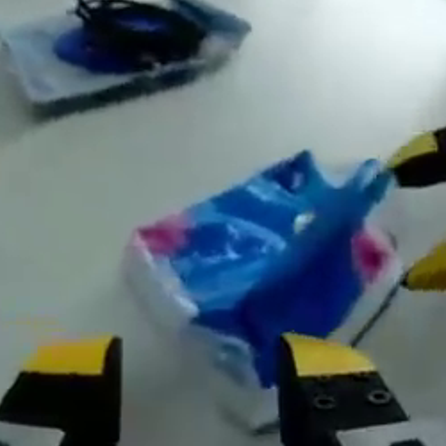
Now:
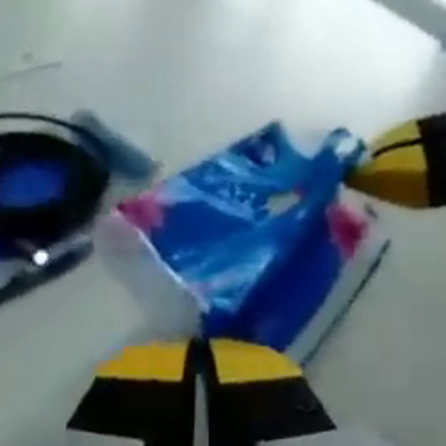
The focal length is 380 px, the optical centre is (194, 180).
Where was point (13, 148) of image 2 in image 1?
[124, 8]
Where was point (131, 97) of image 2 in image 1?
out of view
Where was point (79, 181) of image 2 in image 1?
[185, 28]
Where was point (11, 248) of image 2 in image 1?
[130, 63]
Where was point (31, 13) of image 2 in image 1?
out of view
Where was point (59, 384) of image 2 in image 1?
[177, 155]
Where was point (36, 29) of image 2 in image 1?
out of view
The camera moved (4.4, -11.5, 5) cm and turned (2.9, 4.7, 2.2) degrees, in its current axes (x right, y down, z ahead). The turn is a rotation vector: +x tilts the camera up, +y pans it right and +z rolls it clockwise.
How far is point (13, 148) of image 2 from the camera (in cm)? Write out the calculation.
In image 1: (124, 8)
Lens distortion: too large to triangulate
Estimated depth ≈ 27.1 cm
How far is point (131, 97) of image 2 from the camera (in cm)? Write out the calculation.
In image 1: out of view, so can't triangulate
Estimated depth ≈ 38.9 cm
